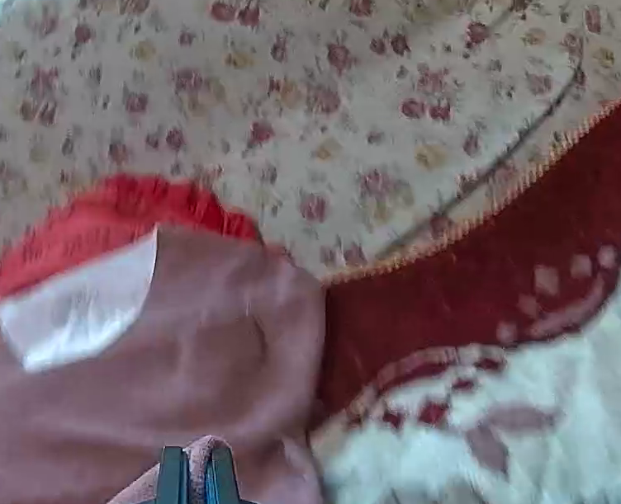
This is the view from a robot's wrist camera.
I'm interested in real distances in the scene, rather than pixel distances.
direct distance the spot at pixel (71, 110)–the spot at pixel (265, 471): 0.442 m
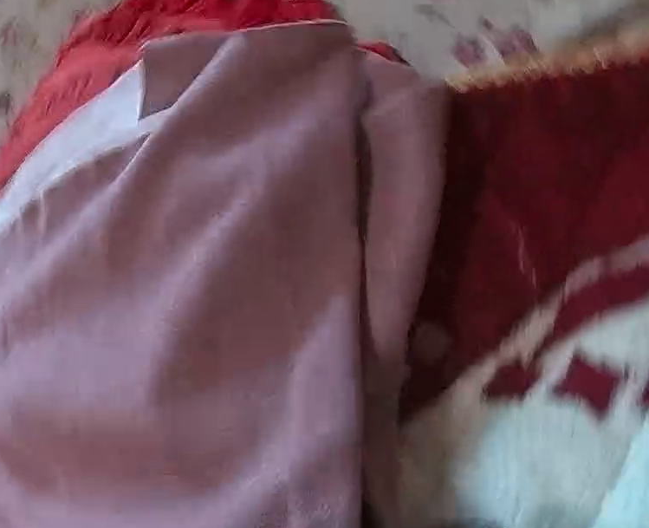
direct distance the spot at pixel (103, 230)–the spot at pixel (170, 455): 0.105 m
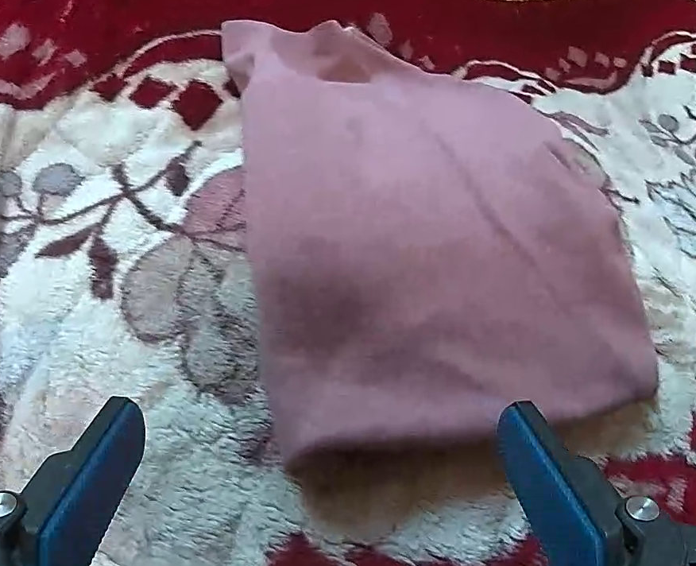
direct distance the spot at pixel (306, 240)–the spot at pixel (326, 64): 0.171 m
